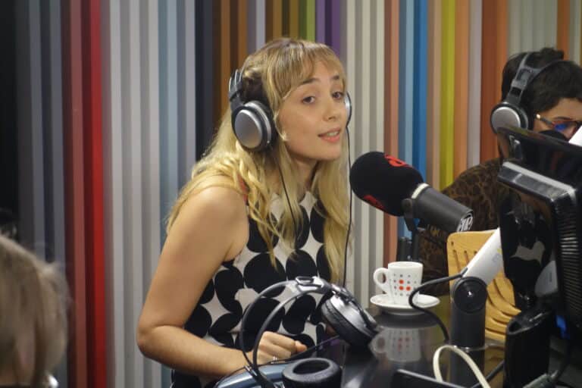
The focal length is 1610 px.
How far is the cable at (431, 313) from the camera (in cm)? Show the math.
Endpoints: (446, 276), (446, 343)
Actual span ≈ 10.5 cm
Span in pixels = 343 - 276 = 67 px
Depth = focal length * actual span / span in pixels = 1610 * 10.5 / 67 = 252.3 cm
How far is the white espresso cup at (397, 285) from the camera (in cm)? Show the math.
Endpoints: (373, 280), (421, 280)
Actual span ≈ 8.4 cm
Span in pixels = 421 - 373 = 48 px
Depth = focal length * actual span / span in pixels = 1610 * 8.4 / 48 = 281.8 cm
